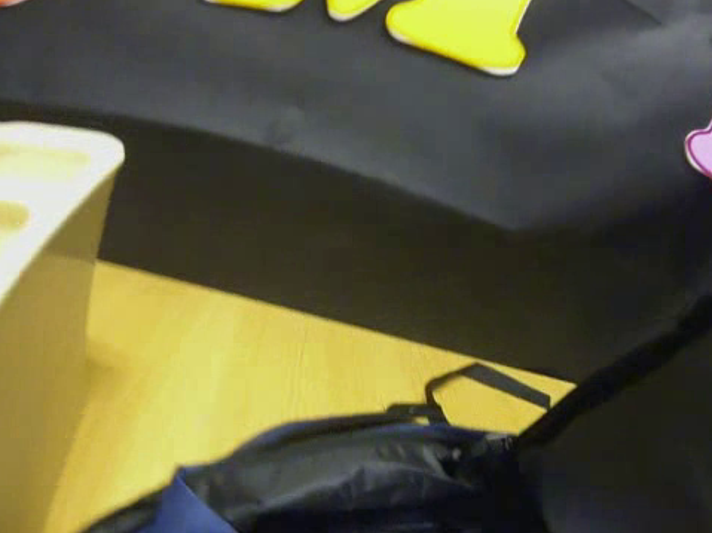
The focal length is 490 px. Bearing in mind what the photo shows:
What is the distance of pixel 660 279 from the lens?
1.680ft

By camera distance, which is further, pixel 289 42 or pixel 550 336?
pixel 550 336

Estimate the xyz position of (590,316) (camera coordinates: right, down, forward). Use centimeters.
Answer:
(29.5, 6.3, 53.8)

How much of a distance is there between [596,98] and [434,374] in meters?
0.38

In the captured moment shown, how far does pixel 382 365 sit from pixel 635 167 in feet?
1.23

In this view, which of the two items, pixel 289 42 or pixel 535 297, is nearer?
pixel 289 42

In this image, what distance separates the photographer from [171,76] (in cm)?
40.7

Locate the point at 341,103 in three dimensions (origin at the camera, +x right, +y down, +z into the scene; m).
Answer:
(-0.019, -0.180, 0.431)

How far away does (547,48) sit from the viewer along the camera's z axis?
41.0 centimetres

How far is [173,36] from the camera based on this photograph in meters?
0.39

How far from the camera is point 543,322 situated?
1.779 feet

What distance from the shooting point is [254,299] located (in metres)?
0.51

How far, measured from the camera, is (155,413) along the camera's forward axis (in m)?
0.32

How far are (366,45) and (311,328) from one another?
33.4 cm

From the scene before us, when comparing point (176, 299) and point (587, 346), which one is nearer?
point (176, 299)

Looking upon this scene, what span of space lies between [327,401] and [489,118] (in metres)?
0.34

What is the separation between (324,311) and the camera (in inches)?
20.52

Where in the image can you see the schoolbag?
(350, 474)
